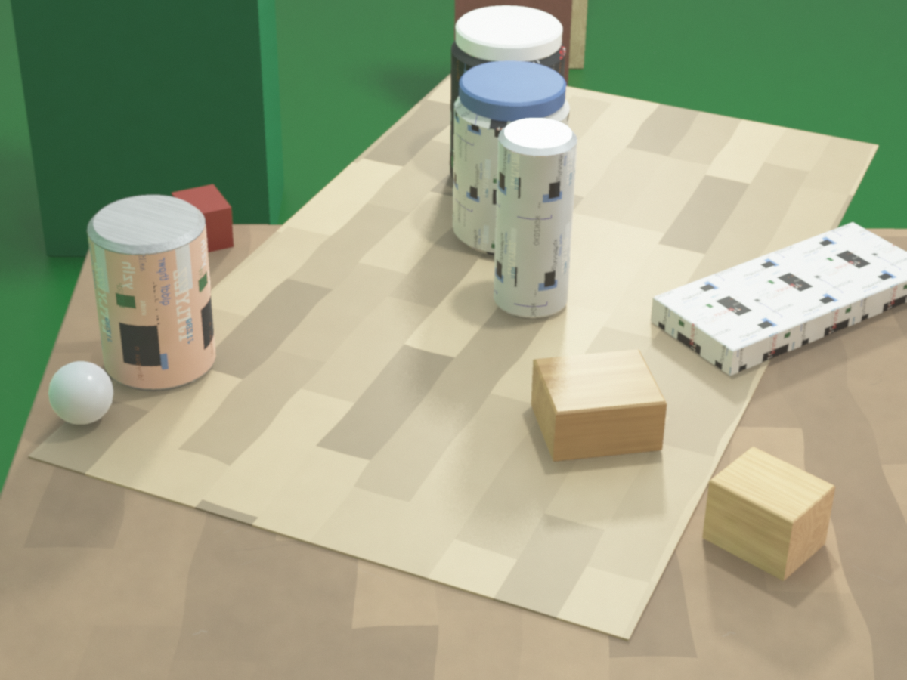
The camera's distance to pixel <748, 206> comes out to 129 cm.
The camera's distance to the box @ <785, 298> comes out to 114 cm.
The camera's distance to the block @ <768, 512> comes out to 91 cm.
